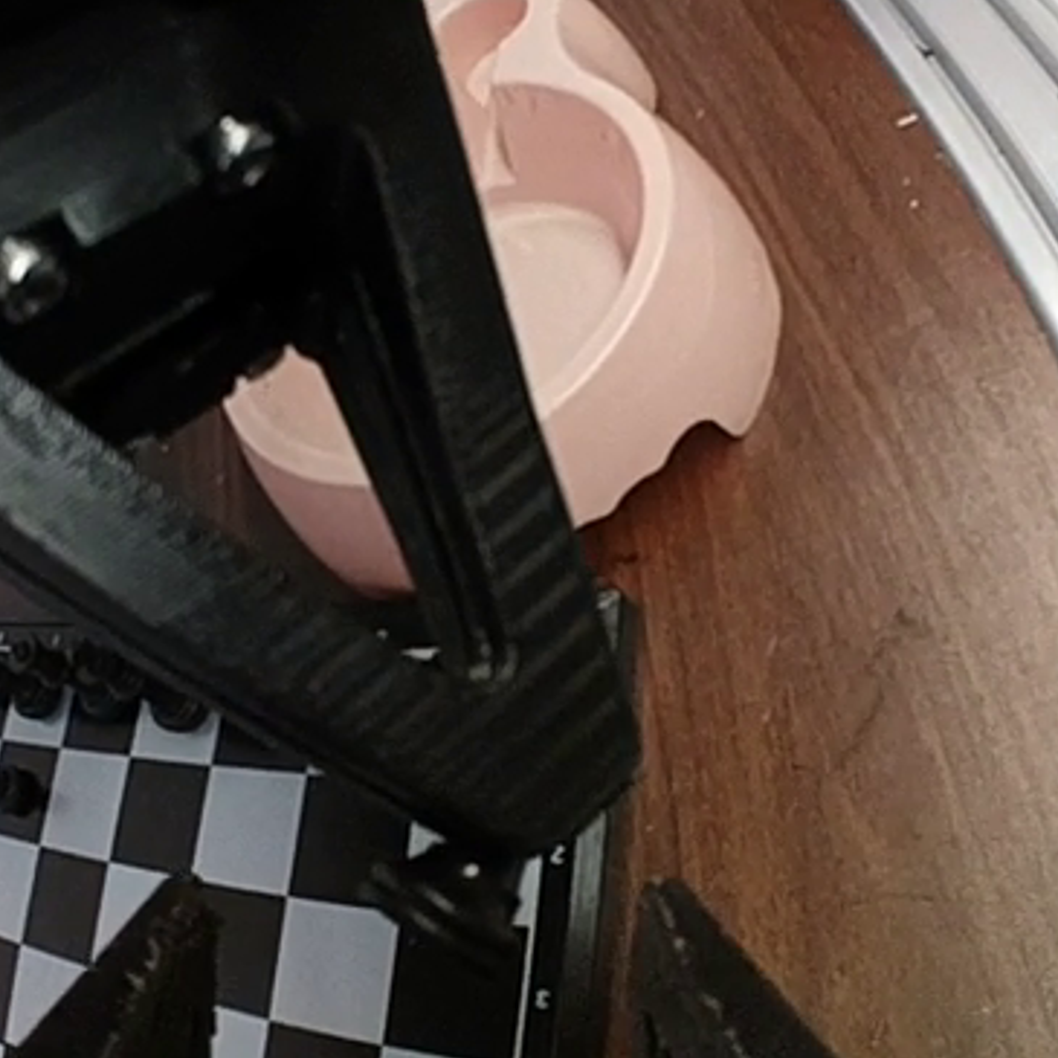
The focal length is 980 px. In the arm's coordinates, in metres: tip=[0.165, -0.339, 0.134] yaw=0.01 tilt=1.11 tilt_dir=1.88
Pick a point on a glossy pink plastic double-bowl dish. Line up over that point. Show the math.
Glossy pink plastic double-bowl dish: at (642, 297)
Going straight down, the gripper lands at: (713, 955)
Error right in the picture ≈ 0.014 m (as if seen from straight overhead; perspective puts the point's pixel left of the landing spot)
Error up in the picture ≈ 0.134 m
Picture right, in the arm's axes = (cos(yaw), sin(yaw)) = (cos(0.01), sin(0.01)) = (1.000, 0.010)
Picture up, in the arm's axes = (-sin(yaw), cos(yaw)) = (-0.010, 1.000)
Move = error right * picture right + error up * picture up = 0.014 * (1.000, 0.010) + 0.134 * (-0.010, 1.000) = (0.013, 0.134) m
New position = tip + move = (0.165, -0.339) + (0.013, 0.134) = (0.178, -0.205) m
Length of the move = sqrt(0.013^2 + 0.134^2) = 0.135 m
Already lined up (within 0.02 m)? 0.135 >= 0.02, so no
